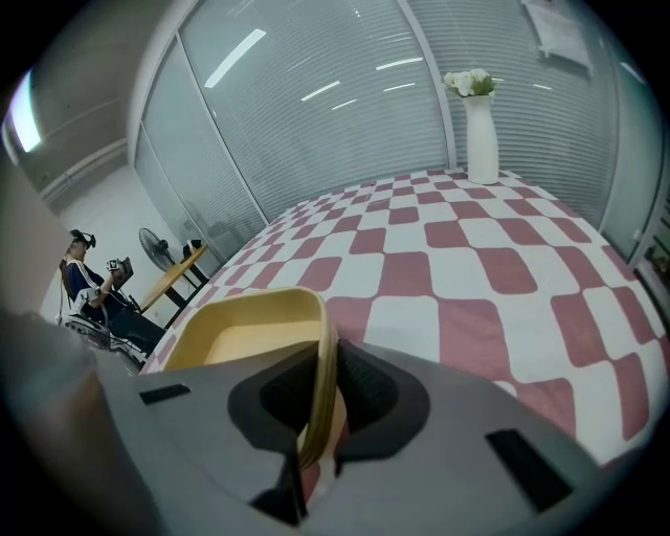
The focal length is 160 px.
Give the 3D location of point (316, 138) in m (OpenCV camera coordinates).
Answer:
(-0.091, -0.559, 0.600)

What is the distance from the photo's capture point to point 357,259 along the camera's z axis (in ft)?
0.861

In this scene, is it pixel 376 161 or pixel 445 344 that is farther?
pixel 376 161

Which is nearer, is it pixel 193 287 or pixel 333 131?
pixel 333 131

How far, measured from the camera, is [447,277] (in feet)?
0.556

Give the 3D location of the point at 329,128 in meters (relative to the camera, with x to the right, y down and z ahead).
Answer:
(-0.033, -0.577, 0.555)

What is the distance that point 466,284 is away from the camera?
15.2 cm

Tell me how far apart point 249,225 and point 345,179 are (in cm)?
83.6

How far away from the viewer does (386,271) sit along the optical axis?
216mm

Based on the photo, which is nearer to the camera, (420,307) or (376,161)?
(420,307)

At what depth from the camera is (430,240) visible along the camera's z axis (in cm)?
23.2

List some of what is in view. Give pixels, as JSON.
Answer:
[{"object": "tray", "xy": [246, 334]}]

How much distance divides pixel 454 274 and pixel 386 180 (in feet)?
1.787

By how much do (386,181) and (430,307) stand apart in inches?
22.37

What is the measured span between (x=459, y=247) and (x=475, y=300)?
0.094m

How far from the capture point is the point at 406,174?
23.18 inches

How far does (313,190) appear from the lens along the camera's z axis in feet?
2.560

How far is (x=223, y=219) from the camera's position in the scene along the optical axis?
1158mm
